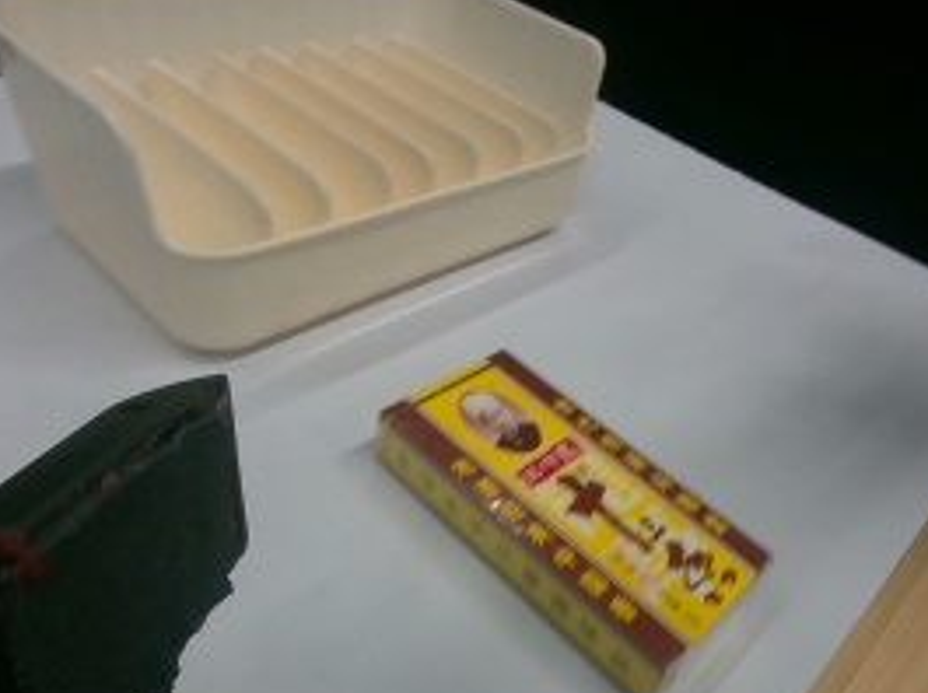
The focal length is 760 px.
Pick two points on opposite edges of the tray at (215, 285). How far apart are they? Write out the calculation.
Actual size ≈ 24.2 cm
Edge pixels: (35, 169), (584, 150)
Size in the image = √((584 - 35)² + (169 - 150)²) = 549 px
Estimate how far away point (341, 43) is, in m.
0.389
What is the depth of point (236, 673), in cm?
19.9
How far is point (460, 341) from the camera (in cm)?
32.1
